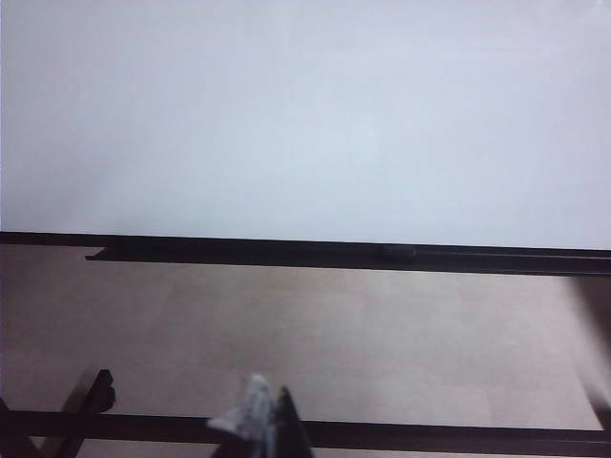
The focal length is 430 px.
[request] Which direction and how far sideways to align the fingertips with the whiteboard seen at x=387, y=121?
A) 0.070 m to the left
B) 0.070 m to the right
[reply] B) 0.070 m to the right
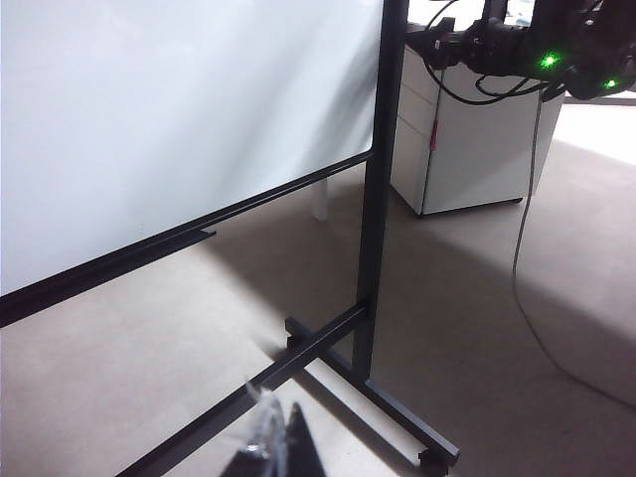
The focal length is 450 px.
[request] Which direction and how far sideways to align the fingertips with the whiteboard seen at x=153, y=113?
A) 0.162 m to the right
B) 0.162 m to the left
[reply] B) 0.162 m to the left
